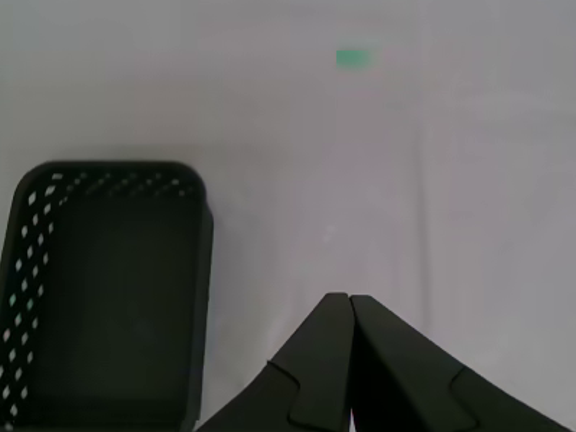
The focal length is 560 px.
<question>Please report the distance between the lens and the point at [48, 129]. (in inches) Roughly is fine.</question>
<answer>18 inches.</answer>
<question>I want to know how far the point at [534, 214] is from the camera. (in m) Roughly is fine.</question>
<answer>0.41 metres.</answer>
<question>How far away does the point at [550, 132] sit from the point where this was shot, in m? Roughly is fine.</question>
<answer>0.43 metres.</answer>
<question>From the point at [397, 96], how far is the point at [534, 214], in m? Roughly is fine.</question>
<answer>0.14 metres.</answer>
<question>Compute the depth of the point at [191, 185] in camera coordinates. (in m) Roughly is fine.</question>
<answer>0.41 metres.</answer>
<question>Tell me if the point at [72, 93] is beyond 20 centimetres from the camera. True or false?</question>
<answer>True.</answer>
